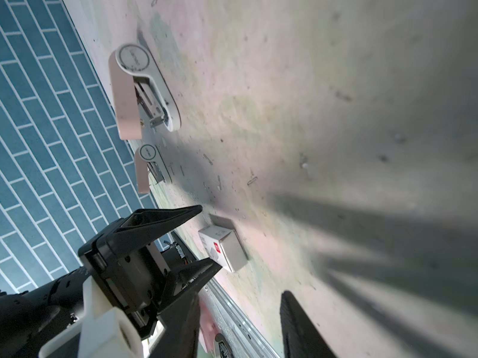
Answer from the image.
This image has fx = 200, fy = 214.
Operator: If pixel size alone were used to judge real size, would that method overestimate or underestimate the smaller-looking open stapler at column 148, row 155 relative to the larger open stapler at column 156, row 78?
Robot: underestimate
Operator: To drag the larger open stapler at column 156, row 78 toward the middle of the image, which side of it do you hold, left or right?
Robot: right
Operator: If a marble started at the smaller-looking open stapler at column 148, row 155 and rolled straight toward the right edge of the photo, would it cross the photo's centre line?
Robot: yes
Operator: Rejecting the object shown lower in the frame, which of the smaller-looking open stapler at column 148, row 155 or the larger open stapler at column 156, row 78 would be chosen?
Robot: the larger open stapler
